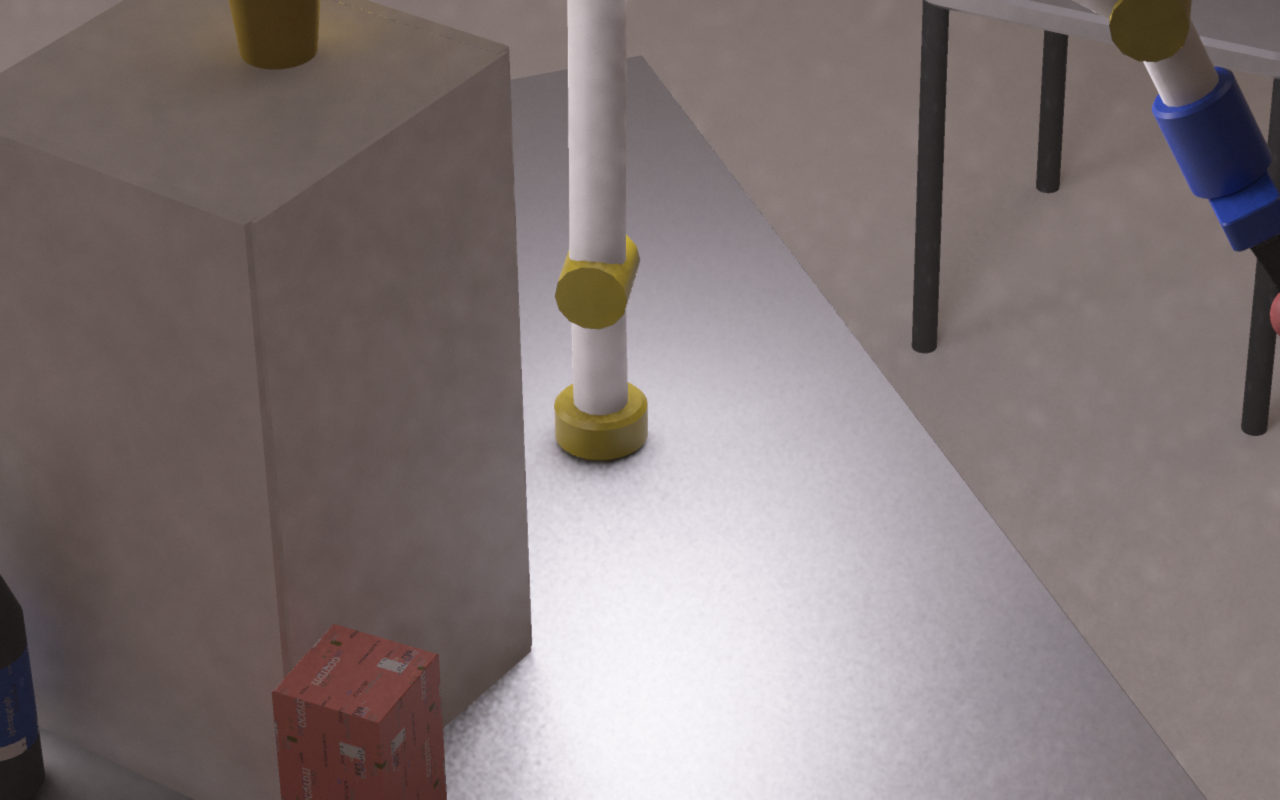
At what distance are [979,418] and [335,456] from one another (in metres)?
1.707

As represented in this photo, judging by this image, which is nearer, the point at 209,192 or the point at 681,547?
the point at 209,192

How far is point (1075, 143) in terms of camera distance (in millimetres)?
4414

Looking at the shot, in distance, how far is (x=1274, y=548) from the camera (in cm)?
372.7

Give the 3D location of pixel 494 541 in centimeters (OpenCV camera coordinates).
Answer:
(-10.0, 9.7, 251.5)

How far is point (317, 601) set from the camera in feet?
7.713

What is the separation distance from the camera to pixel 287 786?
2.292 meters

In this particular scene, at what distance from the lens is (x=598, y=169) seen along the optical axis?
2.669 m

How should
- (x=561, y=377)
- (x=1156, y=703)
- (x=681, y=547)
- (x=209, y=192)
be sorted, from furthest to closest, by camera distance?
(x=1156, y=703) > (x=561, y=377) > (x=681, y=547) > (x=209, y=192)

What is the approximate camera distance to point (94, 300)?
228.0cm

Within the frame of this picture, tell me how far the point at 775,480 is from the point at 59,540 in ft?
1.976

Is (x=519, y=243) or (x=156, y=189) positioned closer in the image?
(x=156, y=189)

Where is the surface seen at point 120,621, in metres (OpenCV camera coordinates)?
(-0.344, 0.147, 2.427)

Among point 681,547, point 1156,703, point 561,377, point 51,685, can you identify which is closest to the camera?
point 51,685

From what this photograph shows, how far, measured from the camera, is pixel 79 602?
8.019 ft

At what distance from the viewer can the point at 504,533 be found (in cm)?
252.3

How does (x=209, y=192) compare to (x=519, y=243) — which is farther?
(x=519, y=243)

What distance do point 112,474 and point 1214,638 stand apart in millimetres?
1554

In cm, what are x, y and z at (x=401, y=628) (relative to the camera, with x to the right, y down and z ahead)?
(-15.9, 15.3, 244.8)

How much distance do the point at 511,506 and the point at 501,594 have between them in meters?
0.068

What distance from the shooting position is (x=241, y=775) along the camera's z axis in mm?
2431

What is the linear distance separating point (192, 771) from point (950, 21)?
243.4cm

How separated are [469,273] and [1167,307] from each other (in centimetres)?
186.4
